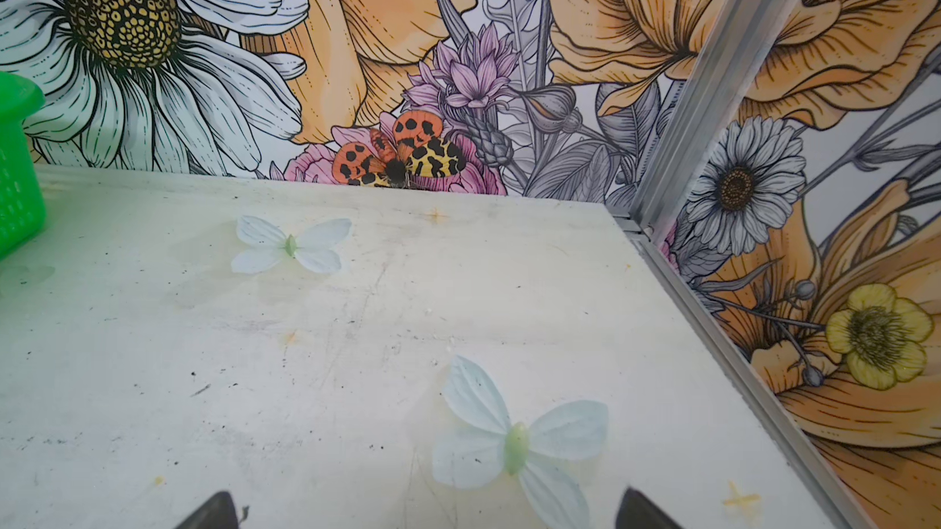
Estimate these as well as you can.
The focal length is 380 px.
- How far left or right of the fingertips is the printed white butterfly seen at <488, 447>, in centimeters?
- right by 3.7 cm
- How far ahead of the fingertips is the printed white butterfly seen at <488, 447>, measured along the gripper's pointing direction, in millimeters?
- about 95 mm
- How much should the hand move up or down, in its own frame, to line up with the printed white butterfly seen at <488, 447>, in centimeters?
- down by 8.4 cm
